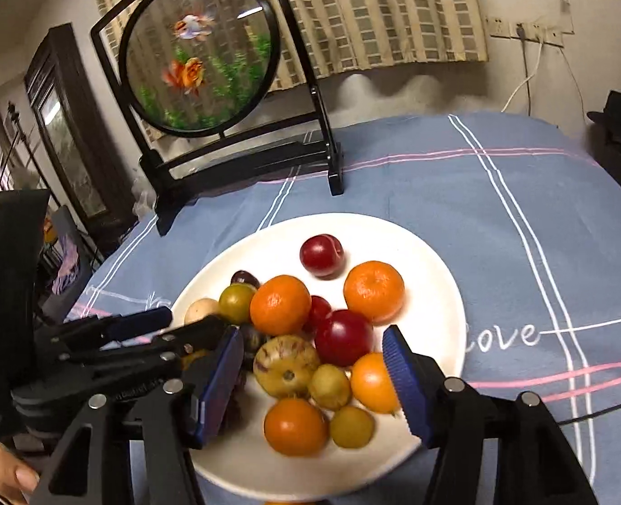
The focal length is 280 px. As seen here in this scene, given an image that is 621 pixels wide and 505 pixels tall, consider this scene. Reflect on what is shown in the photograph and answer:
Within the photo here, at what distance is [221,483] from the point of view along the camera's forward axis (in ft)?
0.384

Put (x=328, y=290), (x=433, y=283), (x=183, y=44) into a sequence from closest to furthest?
(x=433, y=283)
(x=328, y=290)
(x=183, y=44)

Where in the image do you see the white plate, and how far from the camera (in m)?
(436, 282), 0.189 m

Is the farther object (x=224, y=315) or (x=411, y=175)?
(x=411, y=175)

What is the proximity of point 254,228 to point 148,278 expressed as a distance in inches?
7.29

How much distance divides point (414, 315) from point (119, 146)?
1.730m

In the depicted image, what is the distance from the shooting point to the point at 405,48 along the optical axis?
69.7 centimetres

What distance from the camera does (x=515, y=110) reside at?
708 millimetres

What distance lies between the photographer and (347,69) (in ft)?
2.693

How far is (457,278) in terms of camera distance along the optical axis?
21.0 cm

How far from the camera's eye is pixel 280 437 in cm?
13.3

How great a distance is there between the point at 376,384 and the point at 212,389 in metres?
0.100

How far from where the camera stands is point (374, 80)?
2.766 ft

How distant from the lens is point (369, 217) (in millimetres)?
256

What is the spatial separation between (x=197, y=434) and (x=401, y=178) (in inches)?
13.97

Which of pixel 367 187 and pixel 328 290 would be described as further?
pixel 367 187

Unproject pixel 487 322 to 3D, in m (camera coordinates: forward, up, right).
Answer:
(0.172, -0.052, 0.132)

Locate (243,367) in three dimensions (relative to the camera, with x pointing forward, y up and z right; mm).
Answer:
(196, -88, -52)
